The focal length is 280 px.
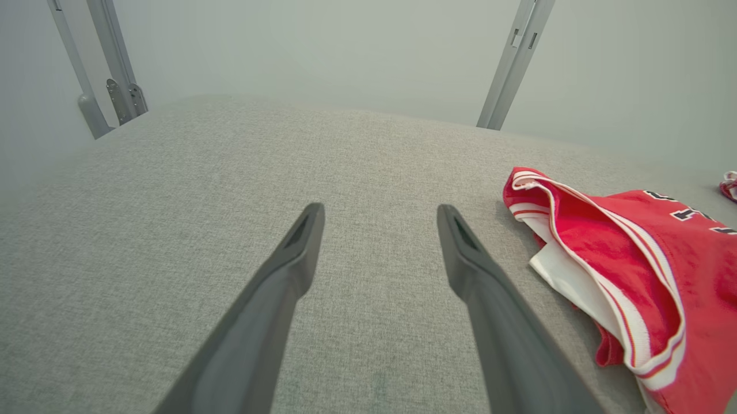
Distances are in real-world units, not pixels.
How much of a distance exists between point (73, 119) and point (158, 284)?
76.4 centimetres

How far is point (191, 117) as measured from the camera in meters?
0.374

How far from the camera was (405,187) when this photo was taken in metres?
0.287

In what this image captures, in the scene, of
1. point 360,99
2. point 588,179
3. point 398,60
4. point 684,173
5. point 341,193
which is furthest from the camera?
point 360,99

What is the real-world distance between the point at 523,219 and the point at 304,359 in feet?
0.696

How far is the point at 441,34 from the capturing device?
655 millimetres

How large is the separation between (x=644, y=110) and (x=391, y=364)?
957 millimetres

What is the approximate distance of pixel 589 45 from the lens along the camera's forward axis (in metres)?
0.642

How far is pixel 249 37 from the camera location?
68.9 centimetres

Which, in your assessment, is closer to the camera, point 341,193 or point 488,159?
point 341,193

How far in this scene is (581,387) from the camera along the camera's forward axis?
0.051 metres

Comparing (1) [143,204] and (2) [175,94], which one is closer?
(1) [143,204]

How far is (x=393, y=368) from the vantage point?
0.164 metres

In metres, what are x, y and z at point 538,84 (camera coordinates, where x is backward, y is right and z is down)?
(-0.708, 0.431, -0.285)

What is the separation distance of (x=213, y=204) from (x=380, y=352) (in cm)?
18.1

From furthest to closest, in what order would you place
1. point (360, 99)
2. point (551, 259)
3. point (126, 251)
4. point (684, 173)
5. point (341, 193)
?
1. point (360, 99)
2. point (684, 173)
3. point (341, 193)
4. point (551, 259)
5. point (126, 251)

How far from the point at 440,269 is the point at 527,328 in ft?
0.516

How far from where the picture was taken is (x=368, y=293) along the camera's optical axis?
194mm

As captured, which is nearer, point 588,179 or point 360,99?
point 588,179

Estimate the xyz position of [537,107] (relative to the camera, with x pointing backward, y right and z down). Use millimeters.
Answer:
(-741, 448, -237)

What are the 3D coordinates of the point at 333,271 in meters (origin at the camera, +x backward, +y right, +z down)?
(-0.202, -0.027, 0.055)

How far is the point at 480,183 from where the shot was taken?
0.309 m
